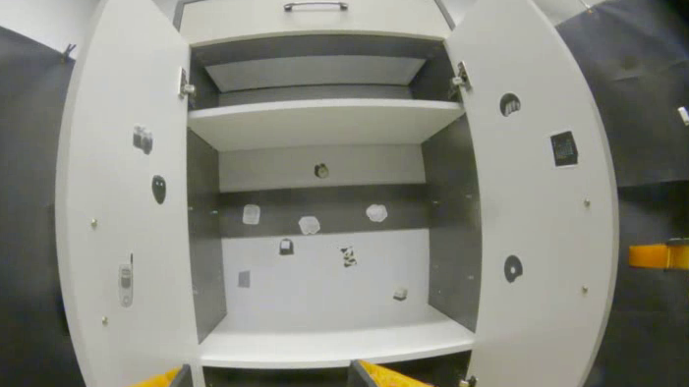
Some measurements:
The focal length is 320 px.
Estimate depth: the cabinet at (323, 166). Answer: about 71.6 centimeters
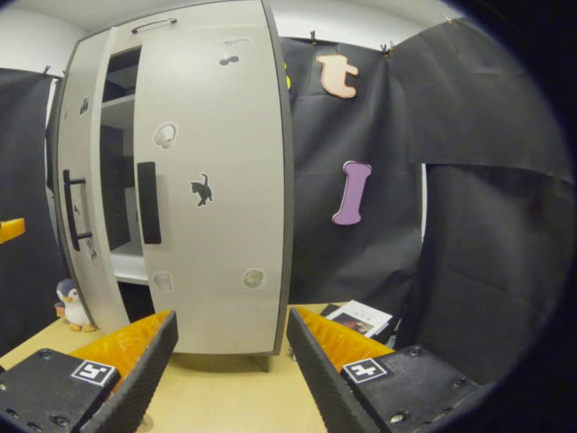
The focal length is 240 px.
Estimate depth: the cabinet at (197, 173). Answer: about 33.3 centimeters
